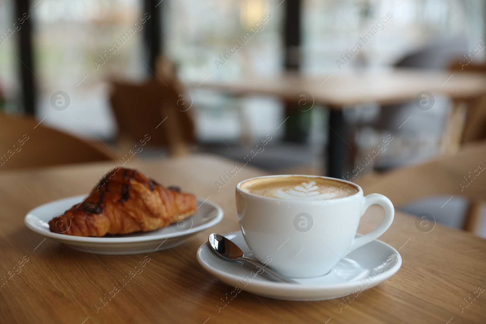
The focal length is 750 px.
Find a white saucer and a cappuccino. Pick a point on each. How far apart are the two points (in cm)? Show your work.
White saucer: pixel (309, 289), depth ≈ 53.5 cm
Cappuccino: pixel (299, 188), depth ≈ 60.6 cm
Gap across the image ≈ 7.0 cm
Depth gap = 60.6 - 53.5 = 7.1 cm
Distance = sqrt(gap across the image^2 + depth gap^2) = sqrt(7.0^2 + 7.1^2) = 10.0 cm
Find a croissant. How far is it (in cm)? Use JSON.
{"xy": [124, 207], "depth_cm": 64.6}
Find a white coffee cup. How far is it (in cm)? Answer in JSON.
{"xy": [306, 229], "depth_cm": 56.9}
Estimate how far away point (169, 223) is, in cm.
67.9
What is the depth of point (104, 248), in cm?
63.4
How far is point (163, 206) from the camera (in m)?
0.660
